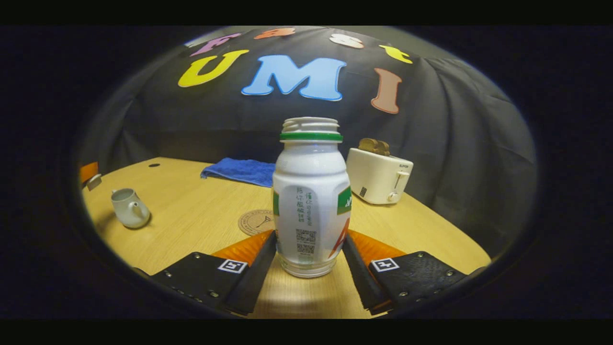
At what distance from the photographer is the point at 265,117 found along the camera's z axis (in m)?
0.515

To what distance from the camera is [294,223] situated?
0.339 feet

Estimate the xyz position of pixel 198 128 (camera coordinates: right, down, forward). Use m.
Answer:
(-0.448, -0.289, 0.523)

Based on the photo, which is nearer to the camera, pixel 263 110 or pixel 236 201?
pixel 236 201

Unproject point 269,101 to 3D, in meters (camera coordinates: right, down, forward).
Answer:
(-0.121, -0.354, 0.488)

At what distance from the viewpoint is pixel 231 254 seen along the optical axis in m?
0.093

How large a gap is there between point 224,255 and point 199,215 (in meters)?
0.183

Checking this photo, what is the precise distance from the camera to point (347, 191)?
104 mm

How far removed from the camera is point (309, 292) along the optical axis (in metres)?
0.127

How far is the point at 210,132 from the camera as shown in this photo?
53.5 cm

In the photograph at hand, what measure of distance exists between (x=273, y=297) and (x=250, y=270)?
77 mm

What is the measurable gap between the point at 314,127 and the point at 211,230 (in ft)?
0.691

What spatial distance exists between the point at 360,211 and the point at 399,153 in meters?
0.417

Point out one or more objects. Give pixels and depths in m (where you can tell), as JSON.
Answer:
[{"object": "upright water bottle", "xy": [310, 196]}, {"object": "wooden table", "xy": [201, 225], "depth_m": 0.202}]

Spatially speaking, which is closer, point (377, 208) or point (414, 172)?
point (377, 208)

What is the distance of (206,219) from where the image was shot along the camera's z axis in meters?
0.220

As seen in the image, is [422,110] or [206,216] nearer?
[206,216]

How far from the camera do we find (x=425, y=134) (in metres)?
0.518
